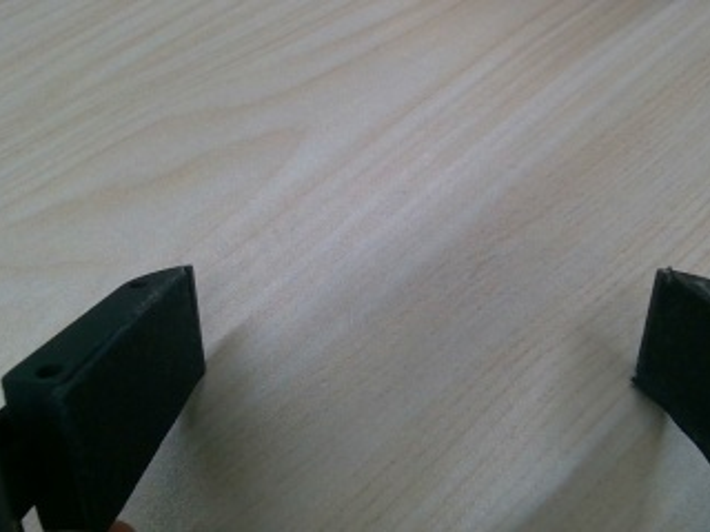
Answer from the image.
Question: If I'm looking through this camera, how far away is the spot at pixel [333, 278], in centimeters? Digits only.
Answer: 10.9

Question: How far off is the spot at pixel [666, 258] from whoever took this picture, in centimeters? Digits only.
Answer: 10.7

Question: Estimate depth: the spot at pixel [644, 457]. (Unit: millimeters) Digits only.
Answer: 89

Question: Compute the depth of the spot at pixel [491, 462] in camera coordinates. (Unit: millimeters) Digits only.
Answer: 91

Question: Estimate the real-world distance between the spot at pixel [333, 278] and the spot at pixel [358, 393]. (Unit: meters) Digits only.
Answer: 0.026

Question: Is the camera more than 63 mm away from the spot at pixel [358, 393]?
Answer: yes

